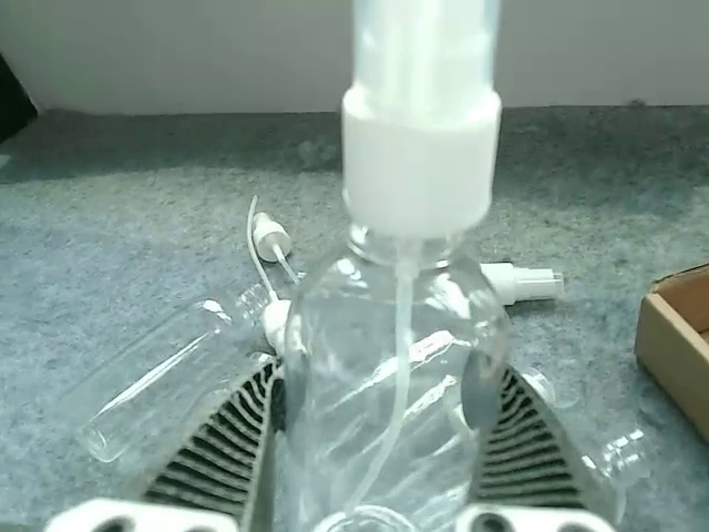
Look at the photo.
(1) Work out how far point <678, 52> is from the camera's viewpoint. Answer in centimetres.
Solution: about 34 cm
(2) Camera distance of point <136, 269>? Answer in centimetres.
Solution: about 36 cm
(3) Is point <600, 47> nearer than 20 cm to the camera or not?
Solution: no
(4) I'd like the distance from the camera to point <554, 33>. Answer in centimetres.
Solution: about 37 cm
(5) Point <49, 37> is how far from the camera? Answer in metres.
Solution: about 0.56 m
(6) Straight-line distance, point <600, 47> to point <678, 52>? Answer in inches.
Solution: about 2 in
